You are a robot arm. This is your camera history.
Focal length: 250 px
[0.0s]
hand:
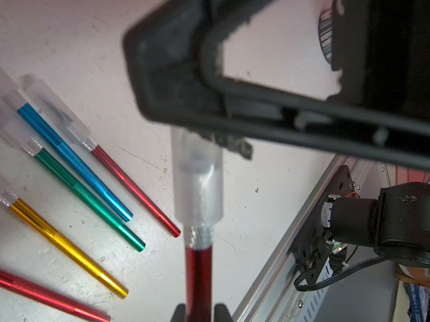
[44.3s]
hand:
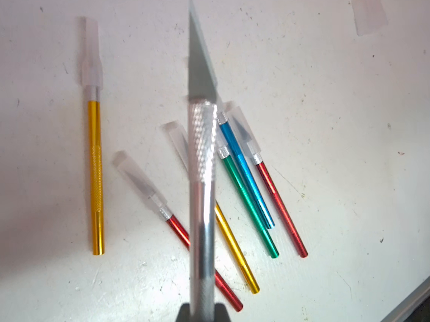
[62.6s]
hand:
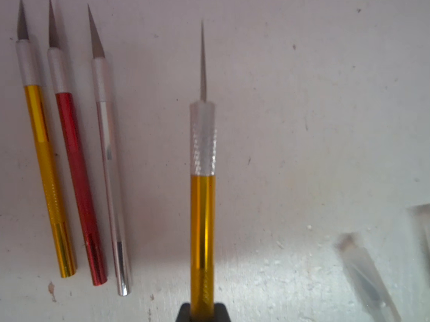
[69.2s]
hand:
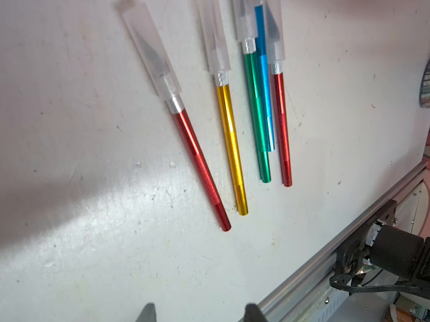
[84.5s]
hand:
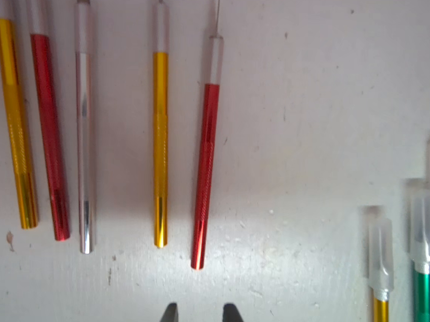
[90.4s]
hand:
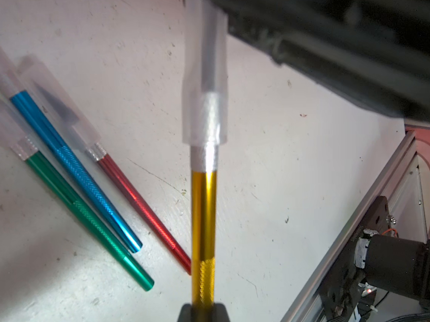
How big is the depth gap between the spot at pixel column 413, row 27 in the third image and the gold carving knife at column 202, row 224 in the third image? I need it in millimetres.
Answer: Estimated 54 mm.
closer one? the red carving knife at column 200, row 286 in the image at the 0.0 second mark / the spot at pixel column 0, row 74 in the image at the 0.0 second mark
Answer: Pretty sure it's the red carving knife at column 200, row 286 in the image at the 0.0 second mark.
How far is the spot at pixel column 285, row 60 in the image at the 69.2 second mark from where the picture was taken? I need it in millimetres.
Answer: I'd estimate 201 mm.
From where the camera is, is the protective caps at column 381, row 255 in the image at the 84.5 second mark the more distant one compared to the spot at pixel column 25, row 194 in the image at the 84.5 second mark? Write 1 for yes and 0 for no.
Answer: 1
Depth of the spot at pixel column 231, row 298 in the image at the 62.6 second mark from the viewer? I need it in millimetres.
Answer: Close to 136 mm.
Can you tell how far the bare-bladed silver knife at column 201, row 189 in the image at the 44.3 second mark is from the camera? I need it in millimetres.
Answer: Estimated at 81 mm.
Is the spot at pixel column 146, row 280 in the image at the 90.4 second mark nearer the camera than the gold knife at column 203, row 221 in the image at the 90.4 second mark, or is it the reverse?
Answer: Should be the gold knife at column 203, row 221 in the image at the 90.4 second mark.
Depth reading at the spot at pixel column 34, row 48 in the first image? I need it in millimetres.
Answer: Roughly 150 mm from the viewpoint.
